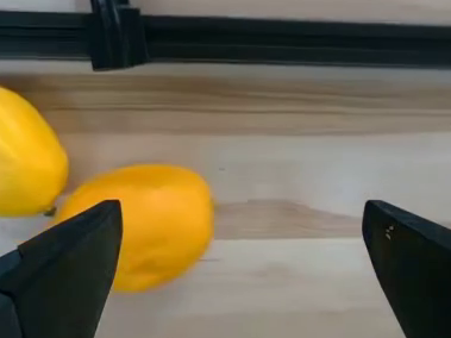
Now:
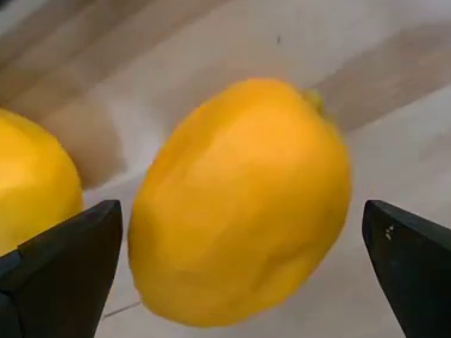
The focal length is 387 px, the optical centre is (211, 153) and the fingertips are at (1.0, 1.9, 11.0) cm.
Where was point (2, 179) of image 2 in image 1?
[36, 157]
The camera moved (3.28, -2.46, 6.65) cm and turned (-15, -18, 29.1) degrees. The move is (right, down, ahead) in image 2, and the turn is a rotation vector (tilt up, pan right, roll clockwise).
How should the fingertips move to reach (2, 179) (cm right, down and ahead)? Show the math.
Match in image 1: (36, 157)
Lens distortion: small
Without the rotation = (36, 157) rotated by (15, 18, -29.1) degrees = (161, 111)
Shift in x = 161 - 2 = 159 px
Pixels from centre = 161 - 211 = -50 px
Depth = (focal length × move right - pixels from centre × move ahead) / shift = (387 × 3.28 - (-50) × 6.65) / 159 = (1269.36 - (-332.5)) / 159 = 1601.86 / 159 = 10.1 cm
Right of the camera = (x - centre x) × depth / focal length = (2 - 211) × 10.1 / 387 = -5.5 cm
Down from the camera = (y - centre y) × depth / focal length = (179 - 153) × 10.1 / 387 = 0.7 cm
From the fingertips = (right, down, depth) - fingertips = (-5.5, 0.7, 10.1) - (1.0, 1.9, 11.0) = (-6.5, -1.2, -0.9) cm
Between the fingers? no
